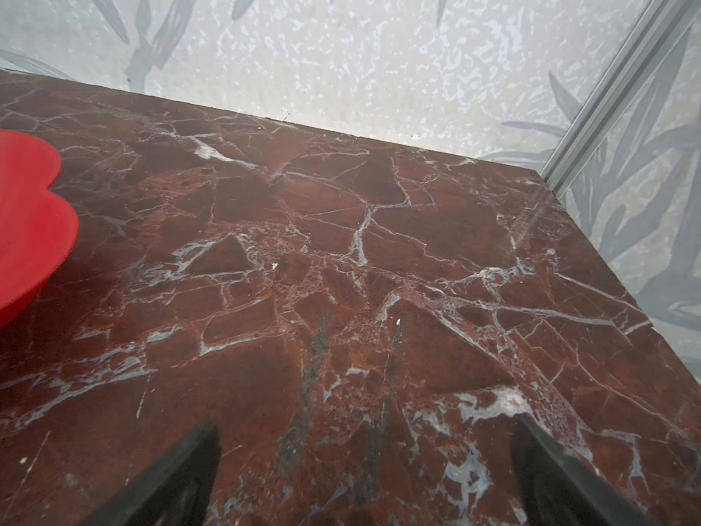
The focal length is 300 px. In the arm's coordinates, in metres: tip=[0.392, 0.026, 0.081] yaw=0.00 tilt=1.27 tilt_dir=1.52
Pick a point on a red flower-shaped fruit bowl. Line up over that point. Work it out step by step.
Red flower-shaped fruit bowl: at (15, 225)
Where the gripper would land: (333, 490)
Gap right in the image ≈ -0.202 m
Gap up in the image ≈ 0.112 m
Image right, in the arm's axes = (cos(yaw), sin(yaw)) = (cos(0.00), sin(0.00)) = (1.000, 0.000)
Image up, in the arm's axes = (-sin(yaw), cos(yaw)) = (0.000, 1.000)
Move = gap right · image right + gap up · image up = -0.202 · (1.000, 0.000) + 0.112 · (0.000, 1.000) = (-0.202, 0.112) m
New position = tip + move = (0.392, 0.026) + (-0.202, 0.112) = (0.190, 0.138) m
Distance to move = √((-0.202)² + 0.112²) = 0.231 m
Lined up before moving (within 0.02 m)? 0.231 ≥ 0.02, so no
